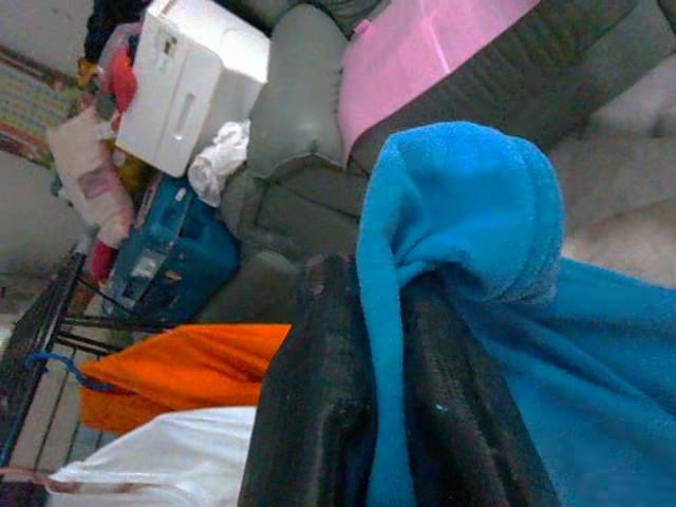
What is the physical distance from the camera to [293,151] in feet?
3.003

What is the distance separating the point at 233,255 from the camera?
1181 millimetres

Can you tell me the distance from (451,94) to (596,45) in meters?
0.258

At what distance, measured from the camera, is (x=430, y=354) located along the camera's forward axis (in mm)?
61

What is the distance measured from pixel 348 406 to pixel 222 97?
42.69 inches

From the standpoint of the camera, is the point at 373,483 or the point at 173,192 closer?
the point at 373,483

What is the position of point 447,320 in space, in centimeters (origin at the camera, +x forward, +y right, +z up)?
(6.7, 1.7, -1.1)

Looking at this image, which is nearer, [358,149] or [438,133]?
[438,133]

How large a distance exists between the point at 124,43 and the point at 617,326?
1.152 meters

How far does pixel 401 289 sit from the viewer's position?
2.91 inches

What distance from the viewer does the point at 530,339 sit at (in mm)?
102

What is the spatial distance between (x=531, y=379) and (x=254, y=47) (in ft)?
3.982

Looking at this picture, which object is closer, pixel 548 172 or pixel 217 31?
pixel 548 172

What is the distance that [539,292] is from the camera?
3.56 inches

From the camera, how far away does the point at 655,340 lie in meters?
0.105

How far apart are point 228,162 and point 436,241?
0.987m

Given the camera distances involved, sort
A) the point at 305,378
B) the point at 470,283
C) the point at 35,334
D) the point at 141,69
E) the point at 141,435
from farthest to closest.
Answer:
the point at 141,69 → the point at 35,334 → the point at 141,435 → the point at 470,283 → the point at 305,378

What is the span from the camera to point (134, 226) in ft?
3.801

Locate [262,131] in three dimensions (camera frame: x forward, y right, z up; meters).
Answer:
(0.945, -0.171, 0.273)

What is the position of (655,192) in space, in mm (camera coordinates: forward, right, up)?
(782, 592, 114)

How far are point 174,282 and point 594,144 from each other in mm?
1109

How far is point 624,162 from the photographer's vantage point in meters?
0.847

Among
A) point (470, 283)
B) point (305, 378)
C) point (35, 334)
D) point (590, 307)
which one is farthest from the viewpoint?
point (35, 334)
